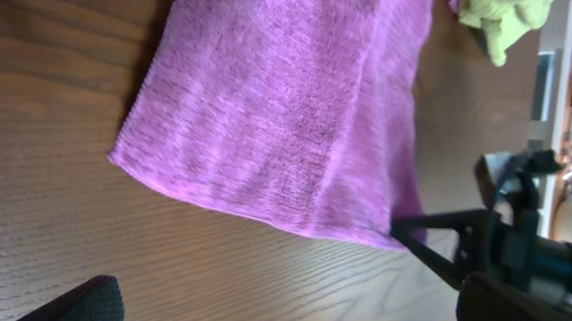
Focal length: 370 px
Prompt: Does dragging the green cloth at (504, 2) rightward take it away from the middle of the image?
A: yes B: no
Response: A: yes

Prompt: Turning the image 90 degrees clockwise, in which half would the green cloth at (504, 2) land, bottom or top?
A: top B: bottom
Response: B: bottom

